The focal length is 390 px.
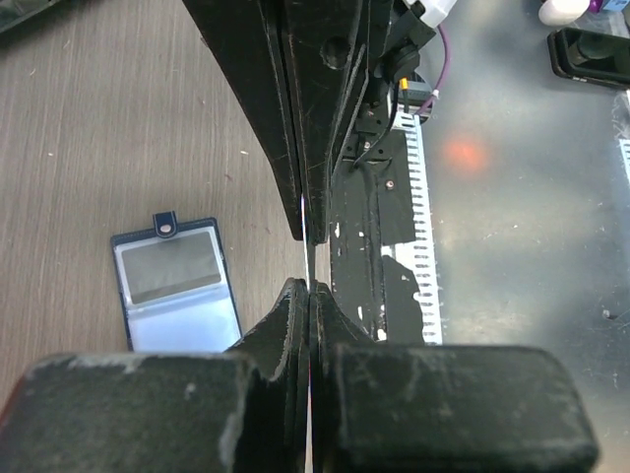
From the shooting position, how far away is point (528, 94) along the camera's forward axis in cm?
56.0

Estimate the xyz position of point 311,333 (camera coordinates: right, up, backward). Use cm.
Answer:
(-0.1, -2.2, -9.0)

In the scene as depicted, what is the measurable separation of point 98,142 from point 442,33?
0.464 meters

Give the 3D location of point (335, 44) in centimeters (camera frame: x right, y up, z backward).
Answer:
(0.5, 5.3, -10.5)

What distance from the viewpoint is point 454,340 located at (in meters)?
0.439

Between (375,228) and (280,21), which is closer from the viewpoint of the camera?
(280,21)

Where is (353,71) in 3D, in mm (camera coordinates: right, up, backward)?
(14, 62, -143)

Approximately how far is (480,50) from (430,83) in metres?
0.113

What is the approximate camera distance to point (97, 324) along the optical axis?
1.176 feet

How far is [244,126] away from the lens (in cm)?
44.3

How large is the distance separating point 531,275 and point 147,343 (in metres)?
0.450

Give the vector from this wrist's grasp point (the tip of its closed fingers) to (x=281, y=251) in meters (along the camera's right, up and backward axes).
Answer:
(-0.034, 0.004, -0.268)

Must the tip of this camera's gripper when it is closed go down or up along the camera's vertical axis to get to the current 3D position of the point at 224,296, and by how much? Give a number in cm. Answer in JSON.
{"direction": "down", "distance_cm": 3.9}

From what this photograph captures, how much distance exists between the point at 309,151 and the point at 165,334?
29.8 cm

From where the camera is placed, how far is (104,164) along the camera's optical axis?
39.5 centimetres

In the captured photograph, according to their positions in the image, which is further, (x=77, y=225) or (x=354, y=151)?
(x=354, y=151)

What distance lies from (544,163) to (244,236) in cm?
42.6

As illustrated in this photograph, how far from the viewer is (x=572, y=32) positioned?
581mm

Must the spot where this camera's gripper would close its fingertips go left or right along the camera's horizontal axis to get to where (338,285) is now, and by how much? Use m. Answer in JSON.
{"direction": "right", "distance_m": 0.027}

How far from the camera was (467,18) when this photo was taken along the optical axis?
1.865 ft

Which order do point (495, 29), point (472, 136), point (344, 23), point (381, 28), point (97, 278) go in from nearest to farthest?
point (344, 23), point (381, 28), point (97, 278), point (472, 136), point (495, 29)

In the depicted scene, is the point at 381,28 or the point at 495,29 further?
the point at 495,29

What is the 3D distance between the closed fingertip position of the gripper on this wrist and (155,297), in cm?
27.0

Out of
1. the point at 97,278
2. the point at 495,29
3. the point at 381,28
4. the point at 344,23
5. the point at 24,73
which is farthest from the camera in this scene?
the point at 495,29

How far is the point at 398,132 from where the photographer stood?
1.603ft

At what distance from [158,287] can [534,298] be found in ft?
1.433

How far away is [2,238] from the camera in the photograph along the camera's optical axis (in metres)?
0.356
